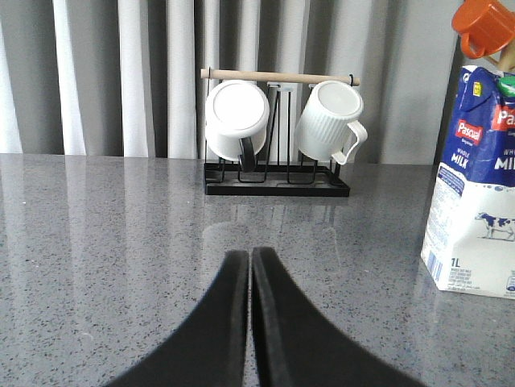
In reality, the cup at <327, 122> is 10 cm wide.
